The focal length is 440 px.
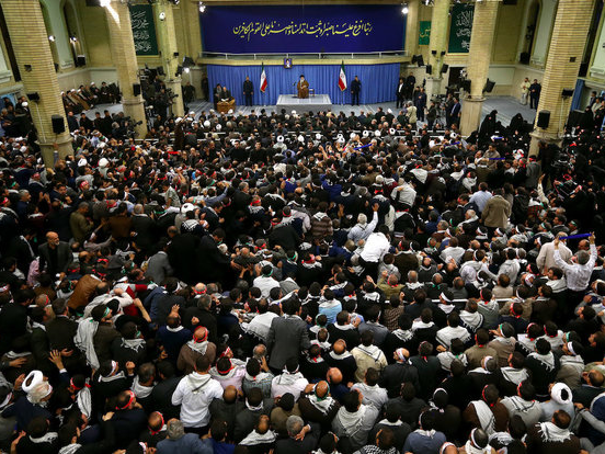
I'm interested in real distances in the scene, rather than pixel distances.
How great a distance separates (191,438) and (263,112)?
11.6 meters

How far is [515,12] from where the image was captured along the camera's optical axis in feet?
69.4

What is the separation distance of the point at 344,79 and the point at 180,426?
18.1 m

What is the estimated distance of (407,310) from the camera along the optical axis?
4.51 metres

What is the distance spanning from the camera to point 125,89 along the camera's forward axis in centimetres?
1397

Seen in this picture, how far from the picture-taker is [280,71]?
64.5 ft

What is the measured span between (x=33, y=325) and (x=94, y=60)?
21.2m

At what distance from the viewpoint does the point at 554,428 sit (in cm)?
302

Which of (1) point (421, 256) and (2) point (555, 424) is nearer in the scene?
(2) point (555, 424)

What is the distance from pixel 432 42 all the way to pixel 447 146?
9105 mm

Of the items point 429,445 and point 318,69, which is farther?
point 318,69

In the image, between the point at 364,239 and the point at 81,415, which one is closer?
the point at 81,415

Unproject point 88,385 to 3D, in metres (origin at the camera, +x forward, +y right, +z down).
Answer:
(3.77, -1.83, 1.35)

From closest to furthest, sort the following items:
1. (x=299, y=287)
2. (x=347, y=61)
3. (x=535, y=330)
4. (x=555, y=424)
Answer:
(x=555, y=424) → (x=535, y=330) → (x=299, y=287) → (x=347, y=61)

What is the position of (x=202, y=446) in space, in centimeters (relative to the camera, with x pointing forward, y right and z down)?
(308, -70, 154)

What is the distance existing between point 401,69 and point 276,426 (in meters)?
20.8

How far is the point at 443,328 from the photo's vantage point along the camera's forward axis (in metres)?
4.19

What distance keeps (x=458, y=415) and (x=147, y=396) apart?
8.03ft

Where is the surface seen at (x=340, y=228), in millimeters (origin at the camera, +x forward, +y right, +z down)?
(6677, 581, 25)

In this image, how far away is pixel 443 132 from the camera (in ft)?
46.3

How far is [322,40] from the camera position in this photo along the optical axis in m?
21.1

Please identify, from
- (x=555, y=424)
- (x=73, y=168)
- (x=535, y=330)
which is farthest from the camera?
(x=73, y=168)

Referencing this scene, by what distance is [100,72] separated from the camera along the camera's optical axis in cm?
2220
